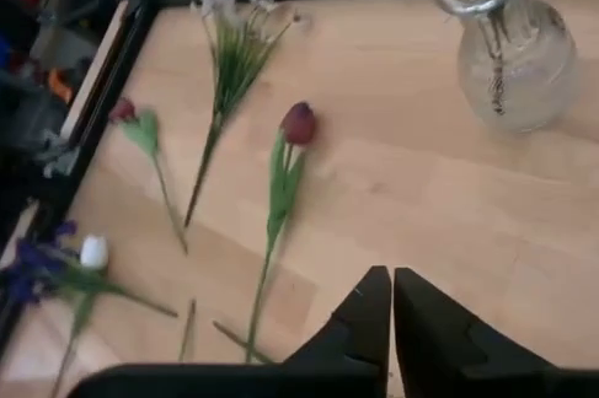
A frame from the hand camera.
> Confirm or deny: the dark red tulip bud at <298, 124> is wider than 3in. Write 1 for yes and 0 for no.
0
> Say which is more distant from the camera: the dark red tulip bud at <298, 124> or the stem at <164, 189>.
stem
